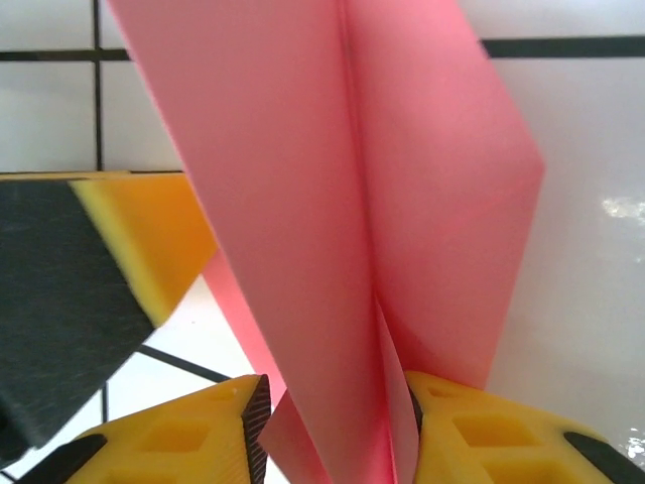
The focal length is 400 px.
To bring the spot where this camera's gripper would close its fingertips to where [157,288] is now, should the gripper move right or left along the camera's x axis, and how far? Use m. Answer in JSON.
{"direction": "left", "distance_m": 0.039}

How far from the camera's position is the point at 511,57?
0.271 ft

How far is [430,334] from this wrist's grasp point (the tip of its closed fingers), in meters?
0.03

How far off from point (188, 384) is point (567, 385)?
0.11m

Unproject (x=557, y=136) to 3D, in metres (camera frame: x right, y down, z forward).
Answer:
(0.049, -0.023, 0.081)

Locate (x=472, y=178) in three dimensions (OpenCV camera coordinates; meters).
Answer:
(0.033, -0.015, 0.088)

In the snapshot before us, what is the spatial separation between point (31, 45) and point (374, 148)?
0.454ft

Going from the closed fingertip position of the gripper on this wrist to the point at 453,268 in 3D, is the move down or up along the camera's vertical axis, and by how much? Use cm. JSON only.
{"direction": "up", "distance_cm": 2.9}

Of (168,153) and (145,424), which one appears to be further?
(168,153)

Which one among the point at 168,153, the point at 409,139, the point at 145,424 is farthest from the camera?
the point at 168,153

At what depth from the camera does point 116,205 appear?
0.08 meters

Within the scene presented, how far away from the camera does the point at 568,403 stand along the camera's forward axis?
8.9 centimetres

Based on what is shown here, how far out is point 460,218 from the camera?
0.297 ft

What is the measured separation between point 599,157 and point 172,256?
3.67 inches

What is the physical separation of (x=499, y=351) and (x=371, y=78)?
70mm

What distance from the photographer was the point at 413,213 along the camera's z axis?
0.305 feet

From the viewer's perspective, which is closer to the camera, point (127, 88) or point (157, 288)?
point (157, 288)

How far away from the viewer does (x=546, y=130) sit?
8.2cm

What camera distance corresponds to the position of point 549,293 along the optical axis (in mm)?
87

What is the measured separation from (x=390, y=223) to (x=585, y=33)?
0.175 feet

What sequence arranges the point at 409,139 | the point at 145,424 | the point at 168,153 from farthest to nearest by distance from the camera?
1. the point at 168,153
2. the point at 409,139
3. the point at 145,424

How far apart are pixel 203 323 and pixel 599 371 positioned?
10.9 cm

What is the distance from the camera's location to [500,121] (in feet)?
0.28

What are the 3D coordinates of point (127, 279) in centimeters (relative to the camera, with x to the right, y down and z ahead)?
(-4.1, 0.7, 8.4)

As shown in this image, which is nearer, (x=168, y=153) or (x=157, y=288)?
(x=157, y=288)

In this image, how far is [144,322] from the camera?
0.09 m

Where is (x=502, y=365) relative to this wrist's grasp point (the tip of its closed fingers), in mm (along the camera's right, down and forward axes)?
(40, -6, 0)
